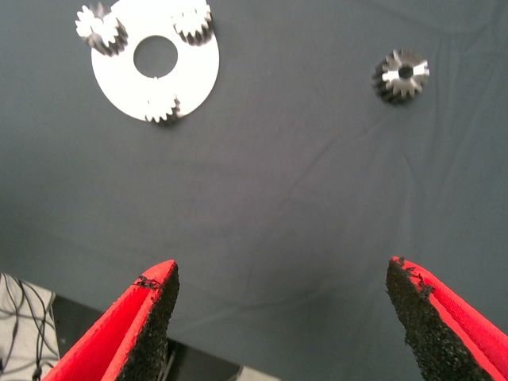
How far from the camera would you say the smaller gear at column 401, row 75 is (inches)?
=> 13.2 in
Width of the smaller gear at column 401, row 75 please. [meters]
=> 0.053 m
